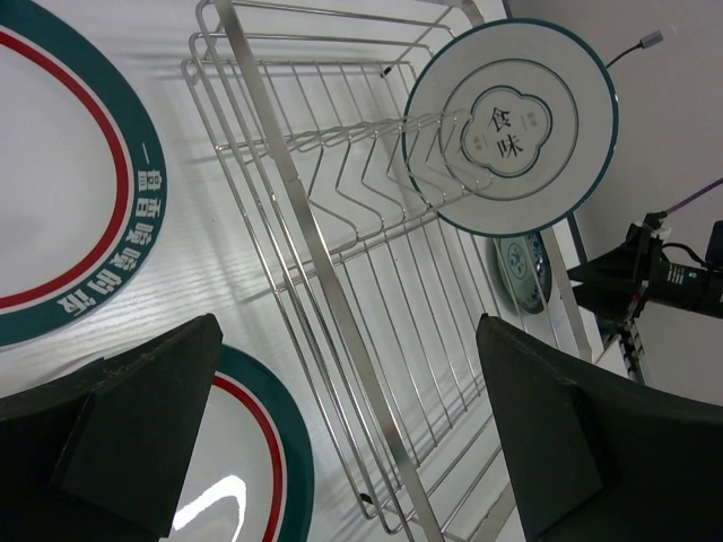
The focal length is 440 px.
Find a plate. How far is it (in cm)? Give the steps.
Position in the image: (81, 155)
Edge pixels: (83, 38), (83, 315)
Span in pixels = 315 - 38 = 277 px
True span ~ 16.5 cm
Distance = focal length * true span / span in pixels = 440 * 16.5 / 277 = 26.2 cm
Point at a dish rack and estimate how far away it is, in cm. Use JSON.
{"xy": [382, 288], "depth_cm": 42.9}
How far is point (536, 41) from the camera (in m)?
0.390
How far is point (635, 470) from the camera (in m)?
0.066
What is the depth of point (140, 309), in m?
0.274
